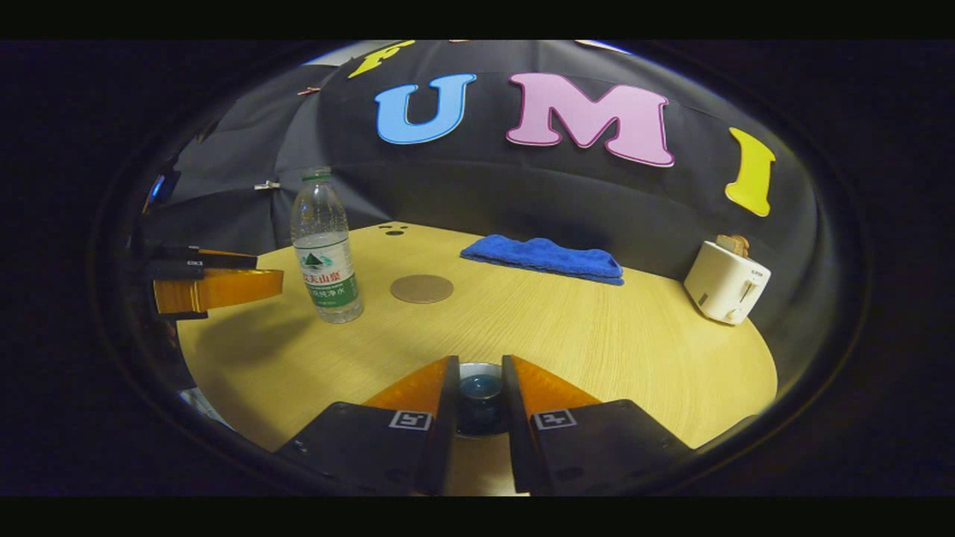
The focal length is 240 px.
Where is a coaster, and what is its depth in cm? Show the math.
Location: (422, 288)
Endpoints: (390, 289), (453, 289)
Size in the image = 453 − 390 = 63 px
True size ≈ 11.6 cm
Depth = focal length × true size ÷ size in the image = 240 × 11.6 ÷ 63 = 44.2 cm
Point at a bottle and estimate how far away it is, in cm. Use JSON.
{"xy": [319, 222], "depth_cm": 21.4}
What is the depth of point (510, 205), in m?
0.62
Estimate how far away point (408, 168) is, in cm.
67.2
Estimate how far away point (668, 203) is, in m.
0.41
